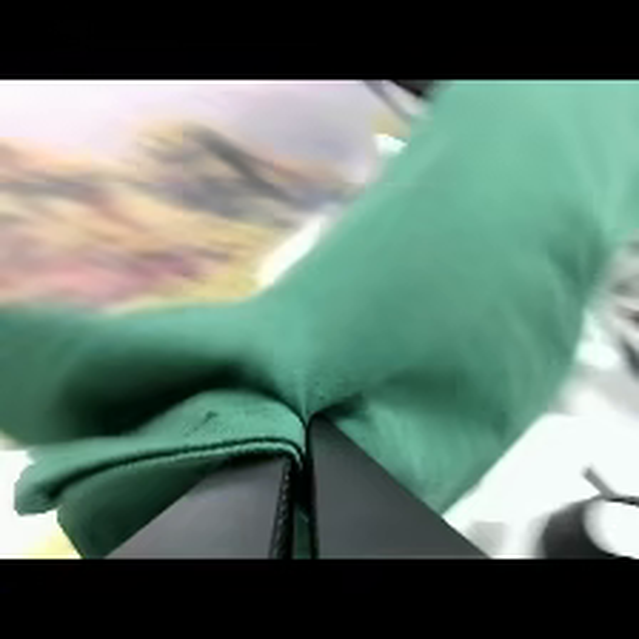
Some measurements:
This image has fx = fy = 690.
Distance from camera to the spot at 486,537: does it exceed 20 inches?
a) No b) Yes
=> b)
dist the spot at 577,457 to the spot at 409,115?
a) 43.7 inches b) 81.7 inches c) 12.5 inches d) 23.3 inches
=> d)
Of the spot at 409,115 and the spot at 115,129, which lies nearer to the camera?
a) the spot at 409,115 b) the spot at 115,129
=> b)
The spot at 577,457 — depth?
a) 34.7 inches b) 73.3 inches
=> a)
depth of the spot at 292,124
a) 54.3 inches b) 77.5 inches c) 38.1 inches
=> c)
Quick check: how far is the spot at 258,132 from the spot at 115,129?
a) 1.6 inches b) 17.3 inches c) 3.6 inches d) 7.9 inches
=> d)
